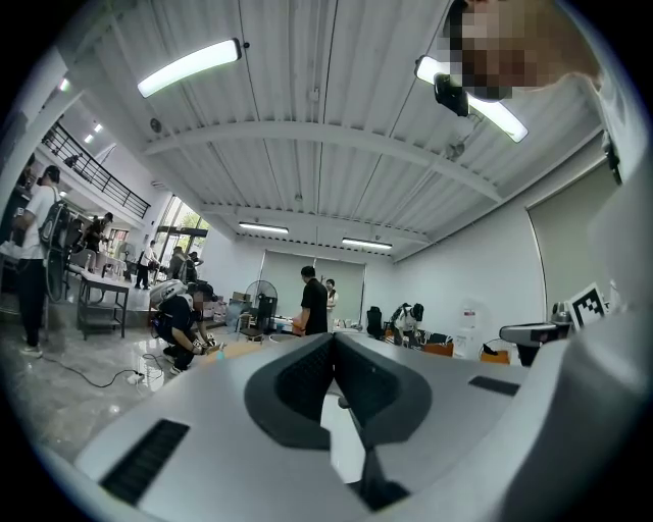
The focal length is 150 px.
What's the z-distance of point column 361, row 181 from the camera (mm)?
2084 mm

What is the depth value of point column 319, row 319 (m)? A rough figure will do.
1.72 m

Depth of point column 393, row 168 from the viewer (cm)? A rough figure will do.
176 cm

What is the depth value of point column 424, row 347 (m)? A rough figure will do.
2.18 m

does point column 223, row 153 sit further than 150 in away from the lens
no

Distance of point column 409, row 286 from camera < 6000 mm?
yes

